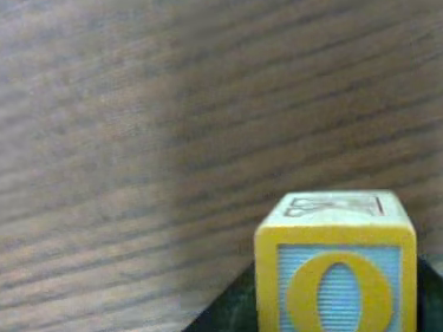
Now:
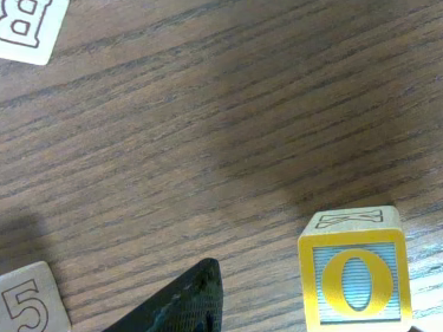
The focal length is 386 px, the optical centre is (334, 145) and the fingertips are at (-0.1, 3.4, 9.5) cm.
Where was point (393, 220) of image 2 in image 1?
[398, 213]
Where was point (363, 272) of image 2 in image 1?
[350, 285]
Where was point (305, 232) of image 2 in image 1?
[268, 221]
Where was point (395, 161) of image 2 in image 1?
[398, 132]
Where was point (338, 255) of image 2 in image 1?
[314, 259]
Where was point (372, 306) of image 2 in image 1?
out of view
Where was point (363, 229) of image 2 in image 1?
[355, 224]
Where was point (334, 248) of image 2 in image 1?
[310, 248]
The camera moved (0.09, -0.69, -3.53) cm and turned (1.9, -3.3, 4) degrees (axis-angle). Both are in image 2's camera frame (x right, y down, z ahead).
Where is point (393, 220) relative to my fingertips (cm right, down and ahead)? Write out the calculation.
In image 1: (398, 213)
Lens distortion: small
With the camera's turn undone = (398, 213) rotated by (-1.9, 3.3, -4) degrees = (427, 222)
Shift in x = 427 - 393 = 34 px
Pixels from centre = 427 - 334 = 93 px
Depth = (focal length * move right - pixels from centre * move ahead) / shift = (386 * 0.09 - 93 * (-3.53)) / 34 = (34.74 - (-328.29)) / 34 = 363.03 / 34 = 10.7 cm
Right of the camera = (x - centre x) * depth / focal length = (393 - 334) * 10.7 / 386 = 1.6 cm
Down from the camera = (y - centre y) * depth / focal length = (220 - 145) * 10.7 / 386 = 2.1 cm
Offset = (right, down, depth) - fingertips = (1.6, 2.1, 10.7) - (-0.1, 3.4, 9.5) = (1.7, -1.3, 1.2) cm
Between the fingers? no
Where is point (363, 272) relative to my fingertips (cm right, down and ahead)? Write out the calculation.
In image 1: (350, 285)
Lens distortion: small
With the camera's turn undone = (350, 285) rotated by (-1.9, 3.3, -4) degrees = (383, 298)
Shift in y = 298 - 272 = 26 px
Pixels from centre = 298 - 145 = 153 px
Depth = (focal length * move down - pixels from centre * move ahead) / shift = (386 * (-0.69) - 153 * (-3.53)) / 26 = (-266.34 - (-540.09)) / 26 = 273.75 / 26 = 10.5 cm
Right of the camera = (x - centre x) * depth / focal length = (363 - 334) * 10.5 / 386 = 0.8 cm
Down from the camera = (y - centre y) * depth / focal length = (272 - 145) * 10.5 / 386 = 3.5 cm
Offset = (right, down, depth) - fingertips = (0.8, 3.5, 10.5) - (-0.1, 3.4, 9.5) = (0.9, 0.1, 1.0) cm
Between the fingers? maybe
